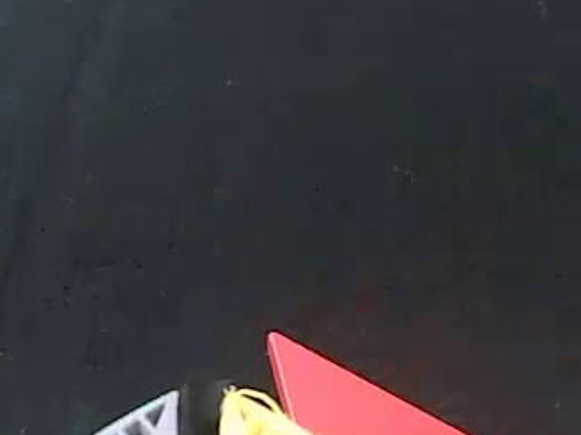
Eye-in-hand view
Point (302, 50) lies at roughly twenty-nine centimetres from the camera.
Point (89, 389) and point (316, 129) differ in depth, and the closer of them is point (89, 389).
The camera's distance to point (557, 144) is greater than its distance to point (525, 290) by four centimetres.
